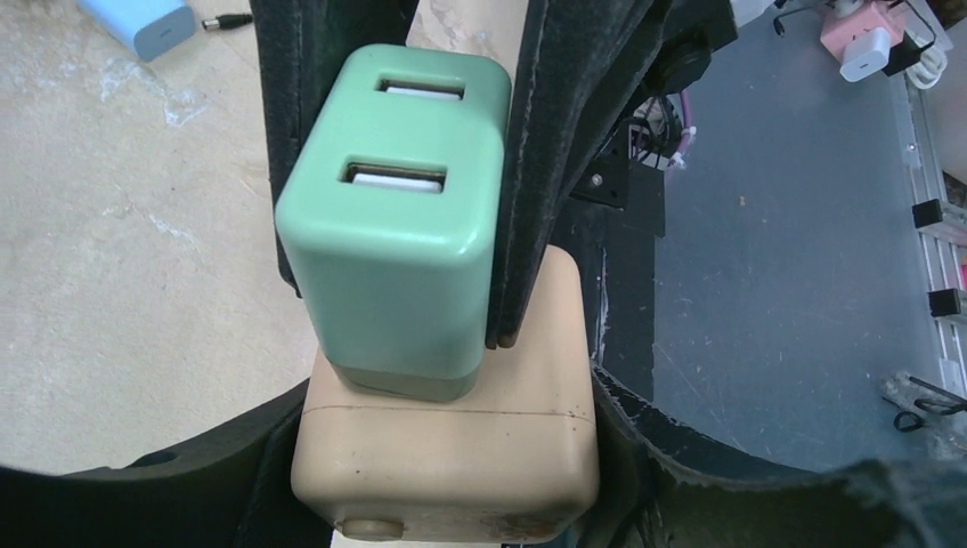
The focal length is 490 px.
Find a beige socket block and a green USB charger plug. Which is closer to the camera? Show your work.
Beige socket block: at (456, 451), depth ~ 8.6 cm
Green USB charger plug: at (388, 263), depth ~ 5.7 cm
Comparison: 5.7 < 8.6
Closer: green USB charger plug
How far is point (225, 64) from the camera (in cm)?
32.1
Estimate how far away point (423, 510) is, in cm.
8.9
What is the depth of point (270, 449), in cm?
8.0
